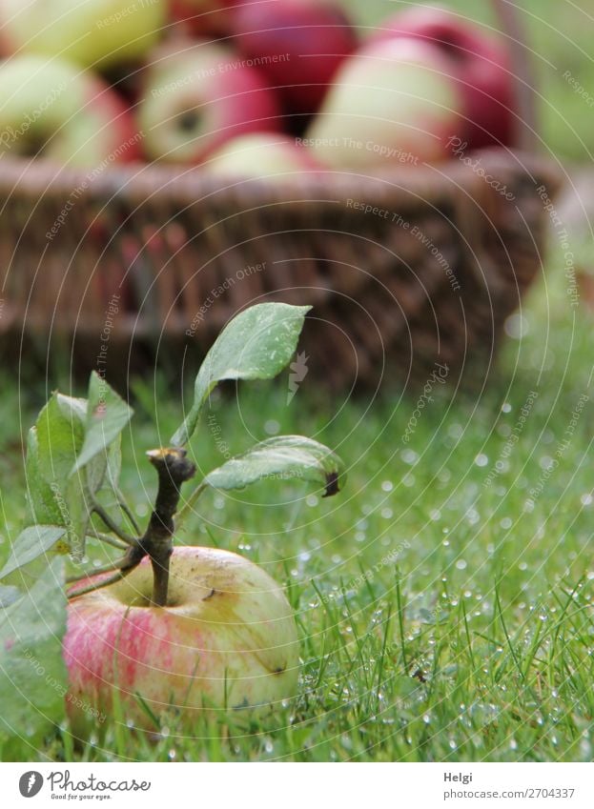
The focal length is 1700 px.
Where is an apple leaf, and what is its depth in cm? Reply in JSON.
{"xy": [75, 458], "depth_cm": 48.6}
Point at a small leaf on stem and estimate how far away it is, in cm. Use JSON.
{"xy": [245, 353], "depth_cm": 48.5}
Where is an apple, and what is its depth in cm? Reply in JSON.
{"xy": [181, 642], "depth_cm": 48.4}
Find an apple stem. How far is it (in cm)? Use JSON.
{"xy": [165, 515], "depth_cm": 48.9}
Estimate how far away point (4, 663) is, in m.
0.482
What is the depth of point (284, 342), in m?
0.482
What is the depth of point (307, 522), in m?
0.707
